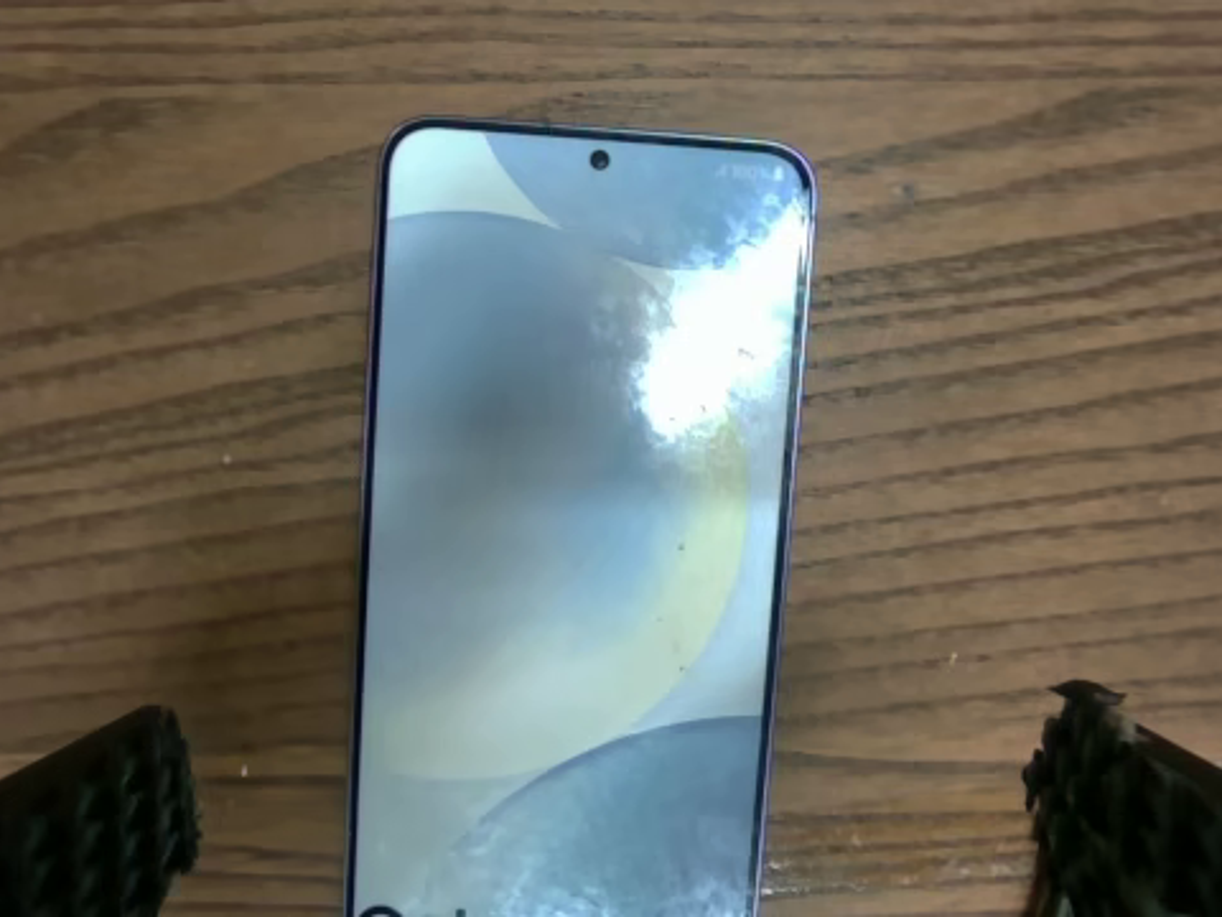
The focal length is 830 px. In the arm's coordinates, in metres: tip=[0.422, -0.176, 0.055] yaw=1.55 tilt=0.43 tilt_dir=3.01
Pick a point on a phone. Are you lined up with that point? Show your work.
Phone: at (584, 368)
Going straight down, the gripper lands at: (570, 645)
Offset right in the picture ≈ 0.002 m
Offset up in the picture ≈ 0.048 m
Picture right, in the arm's axes = (cos(yaw), sin(yaw)) = (cos(1.55), sin(1.55)) = (0.021, 1.000)
Picture up, in the arm's axes = (-sin(yaw), cos(yaw)) = (-1.000, 0.021)
Move = offset right · picture right + offset up · picture up = 0.002 · (0.021, 1.000) + 0.048 · (-1.000, 0.021) = (-0.048, 0.003) m
Goal = tip + move = (0.422, -0.176) + (-0.048, 0.003) = (0.374, -0.173) m
Length of the move = √((-0.048)² + 0.003²) = 0.048 m
Lined up (within 0.02 m)? 0.048 ≥ 0.02, so no
